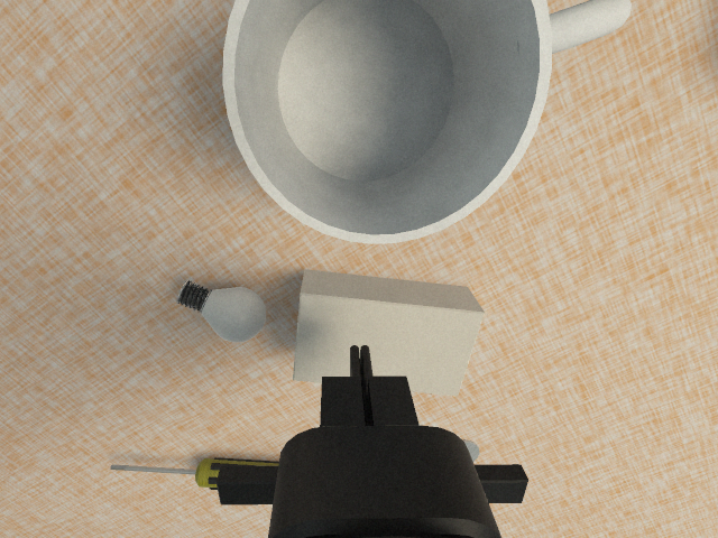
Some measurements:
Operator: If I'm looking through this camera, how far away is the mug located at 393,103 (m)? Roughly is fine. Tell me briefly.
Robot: The depth is 0.18 m.
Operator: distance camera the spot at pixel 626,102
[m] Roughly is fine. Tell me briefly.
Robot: I'd say 0.19 m.
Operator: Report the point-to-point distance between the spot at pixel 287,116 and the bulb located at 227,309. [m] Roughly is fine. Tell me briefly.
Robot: About 0.10 m.
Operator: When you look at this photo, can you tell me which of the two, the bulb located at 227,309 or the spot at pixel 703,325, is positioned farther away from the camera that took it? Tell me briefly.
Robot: Looks like the spot at pixel 703,325.
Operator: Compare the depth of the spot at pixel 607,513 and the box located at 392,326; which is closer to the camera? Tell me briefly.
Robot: It's the box located at 392,326.
